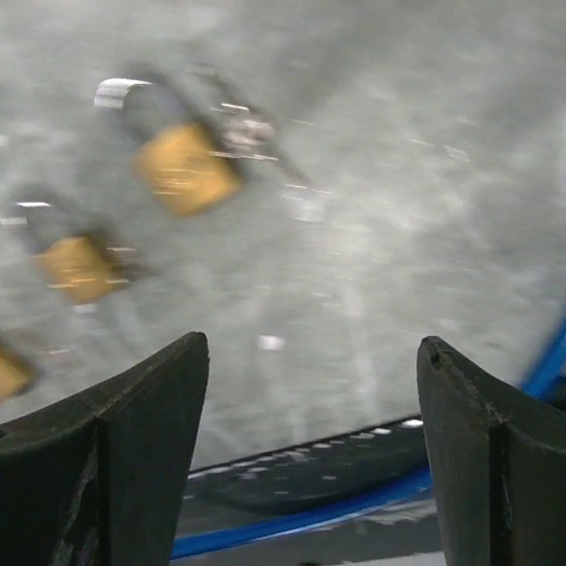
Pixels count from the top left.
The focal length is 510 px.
the brass padlock at <183, 165> along-axis distance ahead of gripper: 0.09 m
lateral gap from the gripper to the brass padlock at <183, 165>: 0.06 m left
